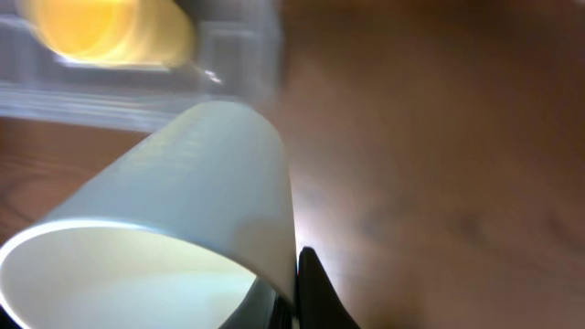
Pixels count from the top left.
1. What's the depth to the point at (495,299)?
approximately 29.8 centimeters
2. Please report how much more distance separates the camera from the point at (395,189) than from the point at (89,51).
approximately 9.2 centimeters
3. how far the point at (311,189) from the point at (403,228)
approximately 10.1 centimeters
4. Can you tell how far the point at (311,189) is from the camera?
approximately 30.4 centimeters
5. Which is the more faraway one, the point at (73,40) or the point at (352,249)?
the point at (352,249)
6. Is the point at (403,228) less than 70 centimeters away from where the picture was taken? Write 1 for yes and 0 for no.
1
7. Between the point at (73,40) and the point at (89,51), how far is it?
approximately 1.3 centimeters
